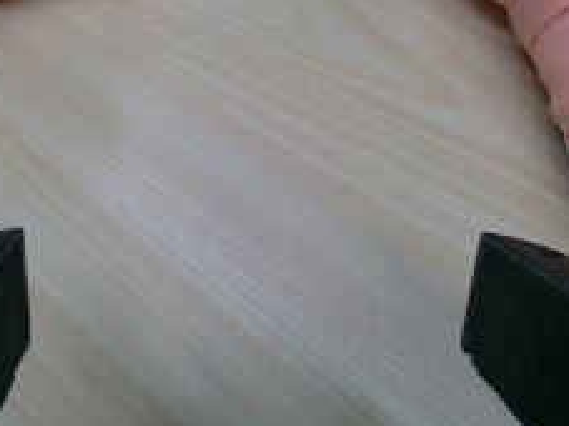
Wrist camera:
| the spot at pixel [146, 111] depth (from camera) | 7 inches |
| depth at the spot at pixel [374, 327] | 6 inches |
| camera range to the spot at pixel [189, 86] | 7 inches |
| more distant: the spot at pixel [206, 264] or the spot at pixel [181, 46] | The spot at pixel [181, 46] |
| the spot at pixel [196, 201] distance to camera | 6 inches |
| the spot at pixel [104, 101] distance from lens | 7 inches |
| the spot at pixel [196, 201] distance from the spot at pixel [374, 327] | 2 inches |
